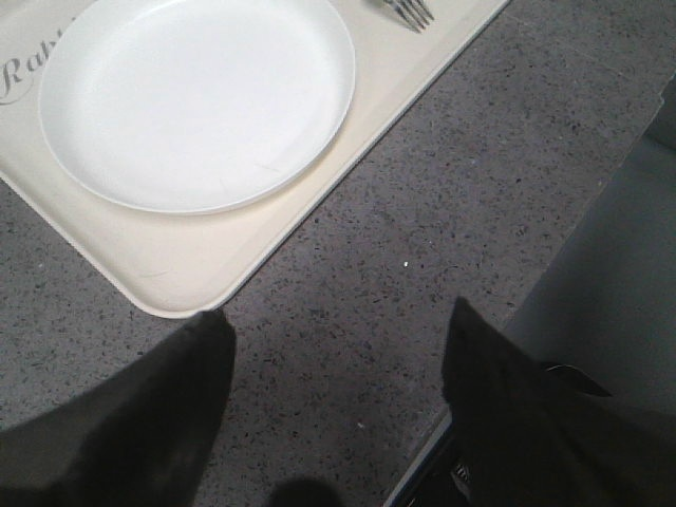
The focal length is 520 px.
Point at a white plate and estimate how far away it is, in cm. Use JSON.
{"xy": [184, 106], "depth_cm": 31.6}
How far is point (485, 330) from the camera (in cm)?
10.6
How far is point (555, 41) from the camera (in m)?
0.33
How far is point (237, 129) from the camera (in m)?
0.31
